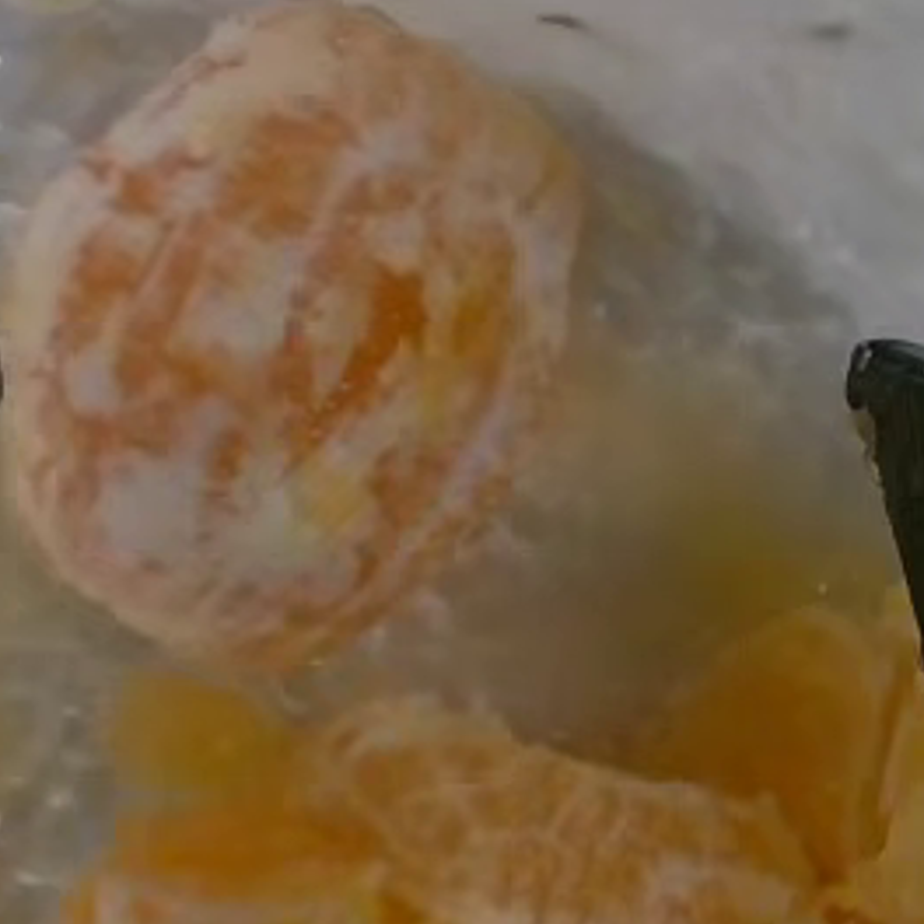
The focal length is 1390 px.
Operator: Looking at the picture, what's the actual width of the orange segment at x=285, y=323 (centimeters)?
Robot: 4.3
